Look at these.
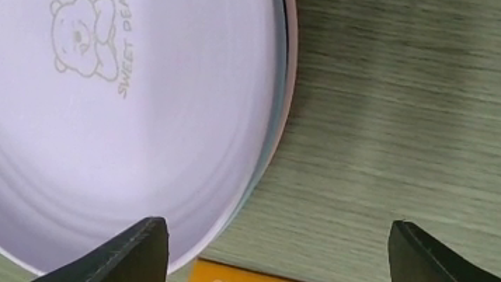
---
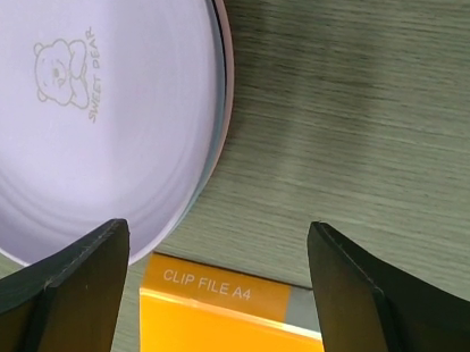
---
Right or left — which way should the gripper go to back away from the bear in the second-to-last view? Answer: right
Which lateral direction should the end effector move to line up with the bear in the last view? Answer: left
